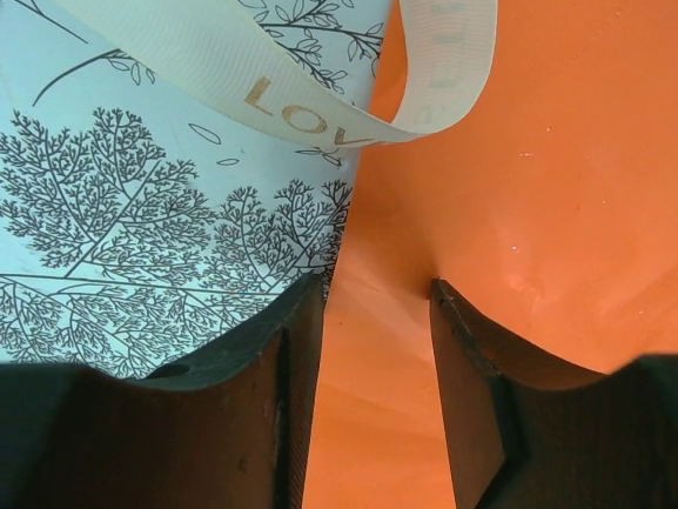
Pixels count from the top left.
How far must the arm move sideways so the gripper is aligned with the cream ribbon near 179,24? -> left: 4.6 cm
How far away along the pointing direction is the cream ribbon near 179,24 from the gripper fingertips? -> around 2.1 cm
